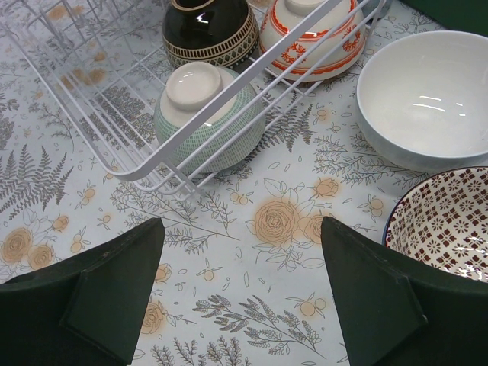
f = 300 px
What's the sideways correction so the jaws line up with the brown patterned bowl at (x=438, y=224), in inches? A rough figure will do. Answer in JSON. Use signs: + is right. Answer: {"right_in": 6}
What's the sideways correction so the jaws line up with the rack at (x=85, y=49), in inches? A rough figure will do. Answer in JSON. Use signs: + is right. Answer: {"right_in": -9}
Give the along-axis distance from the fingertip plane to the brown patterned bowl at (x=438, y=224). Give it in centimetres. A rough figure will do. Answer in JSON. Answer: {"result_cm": 4}
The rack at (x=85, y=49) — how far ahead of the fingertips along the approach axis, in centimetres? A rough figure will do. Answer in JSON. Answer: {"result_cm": 36}
